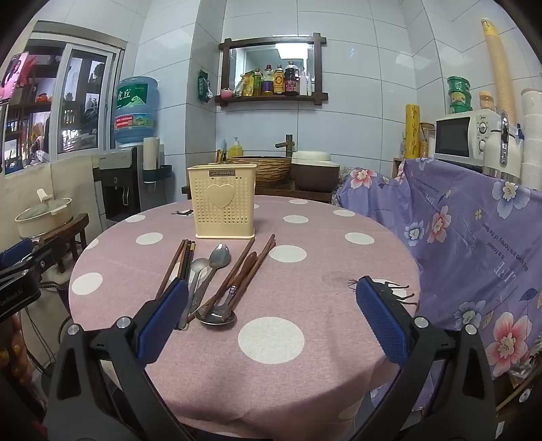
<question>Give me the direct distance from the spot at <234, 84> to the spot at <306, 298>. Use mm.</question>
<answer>roughly 1547 millimetres</answer>
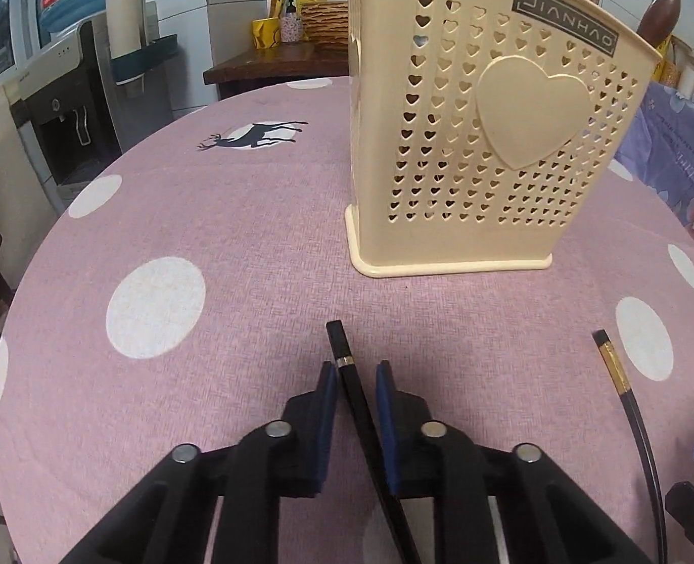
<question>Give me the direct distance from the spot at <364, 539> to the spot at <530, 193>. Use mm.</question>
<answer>roughly 167 millimetres</answer>
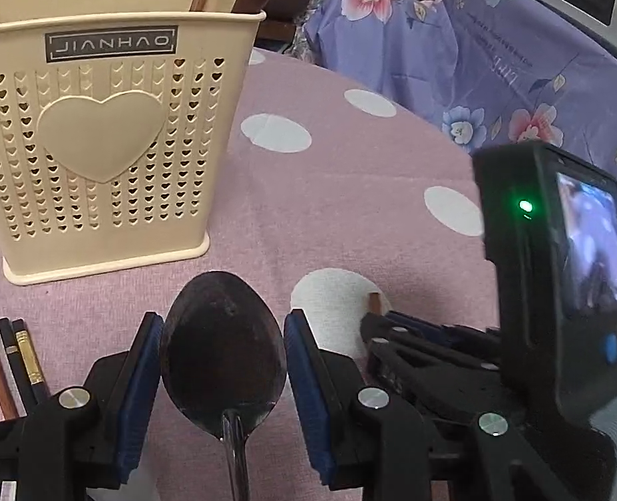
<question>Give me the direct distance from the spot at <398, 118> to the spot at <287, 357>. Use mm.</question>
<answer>roughly 448 millimetres</answer>
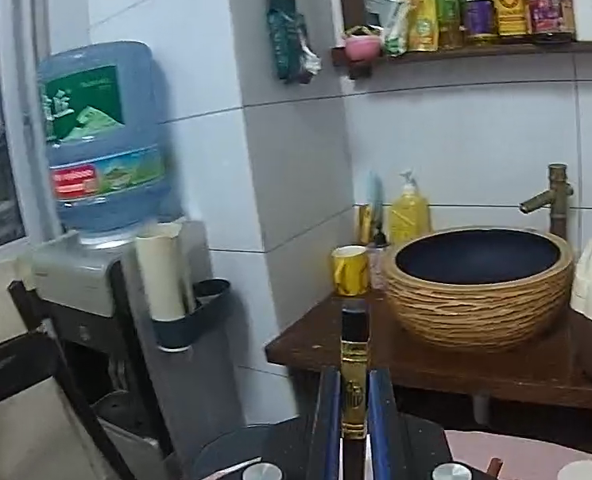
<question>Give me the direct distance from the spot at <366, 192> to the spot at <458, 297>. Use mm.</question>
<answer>roughly 571 millimetres</answer>
